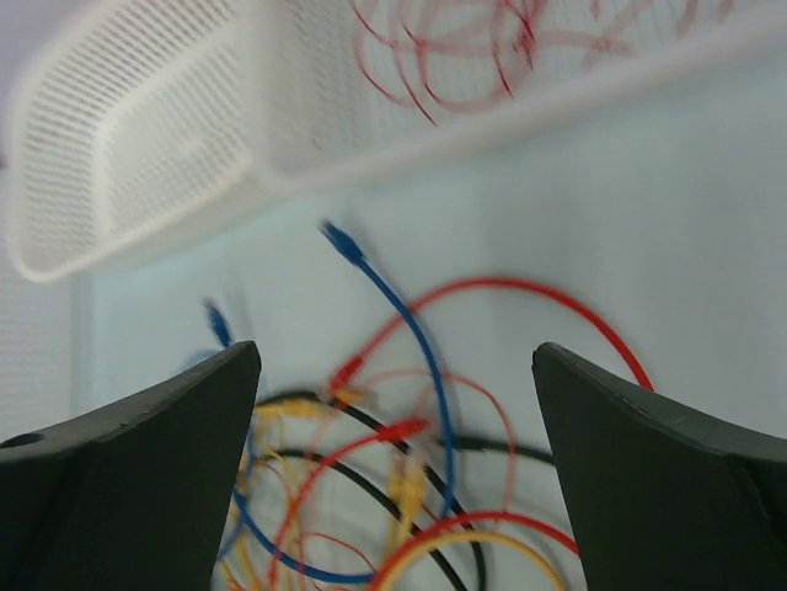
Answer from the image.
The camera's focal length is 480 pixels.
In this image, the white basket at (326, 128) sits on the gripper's left.
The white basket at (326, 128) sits 34.7 centimetres from the camera.
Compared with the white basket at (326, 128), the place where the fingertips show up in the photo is lower.
